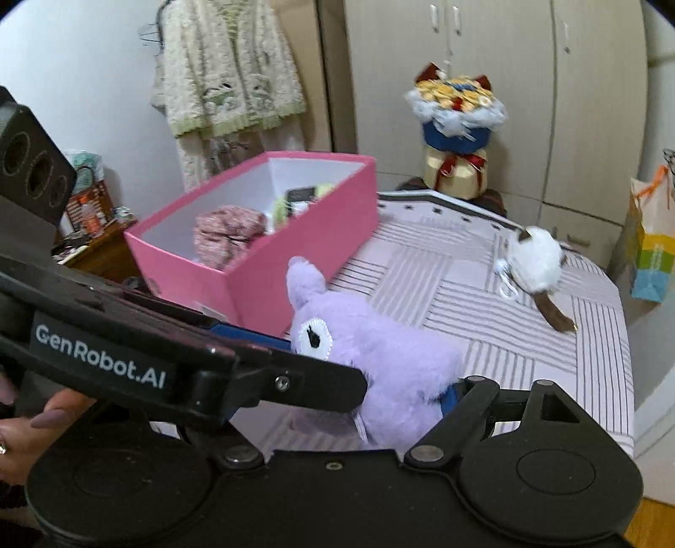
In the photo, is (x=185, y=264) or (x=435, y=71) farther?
(x=435, y=71)

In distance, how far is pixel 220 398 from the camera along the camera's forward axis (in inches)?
2.45

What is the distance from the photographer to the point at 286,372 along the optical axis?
0.09 metres

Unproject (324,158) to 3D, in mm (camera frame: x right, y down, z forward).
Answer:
(-14, -202, 443)

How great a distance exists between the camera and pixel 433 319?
0.32m

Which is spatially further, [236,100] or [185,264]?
[236,100]

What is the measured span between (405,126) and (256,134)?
0.72 metres

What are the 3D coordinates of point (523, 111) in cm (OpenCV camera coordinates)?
(59.7, -57.0, 73.1)

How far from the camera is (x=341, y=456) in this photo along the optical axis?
57 mm

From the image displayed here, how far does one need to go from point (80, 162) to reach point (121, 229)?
419 millimetres

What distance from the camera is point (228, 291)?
0.24 metres

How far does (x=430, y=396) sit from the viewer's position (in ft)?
0.35

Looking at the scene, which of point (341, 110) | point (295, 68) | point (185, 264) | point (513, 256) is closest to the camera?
point (185, 264)

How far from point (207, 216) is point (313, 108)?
1.09 metres

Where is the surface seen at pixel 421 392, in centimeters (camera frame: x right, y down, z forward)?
(3.2, 3.7, 10.8)

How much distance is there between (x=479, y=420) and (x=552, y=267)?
322mm

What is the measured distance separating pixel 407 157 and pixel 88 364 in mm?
1151

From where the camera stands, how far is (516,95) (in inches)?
28.08

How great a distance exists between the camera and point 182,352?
59 millimetres

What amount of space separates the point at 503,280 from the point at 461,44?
854 mm

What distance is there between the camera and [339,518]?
4.0 cm

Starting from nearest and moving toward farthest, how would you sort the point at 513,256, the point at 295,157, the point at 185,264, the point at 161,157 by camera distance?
the point at 185,264
the point at 513,256
the point at 295,157
the point at 161,157

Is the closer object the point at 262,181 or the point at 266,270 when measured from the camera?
the point at 266,270
